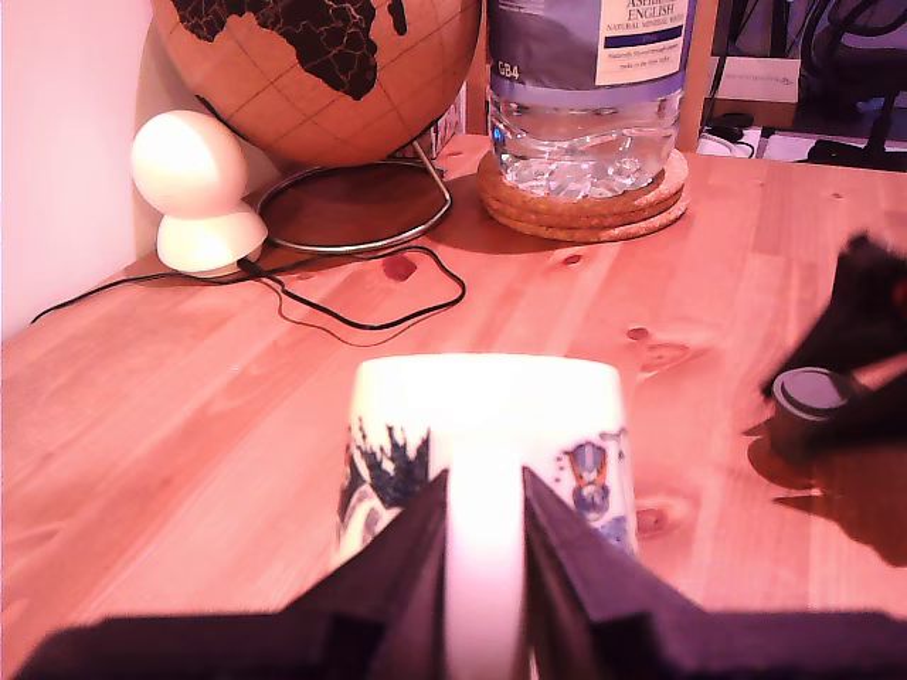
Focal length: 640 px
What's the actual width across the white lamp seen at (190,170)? 7.1 centimeters
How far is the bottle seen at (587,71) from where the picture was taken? 45.2 centimeters
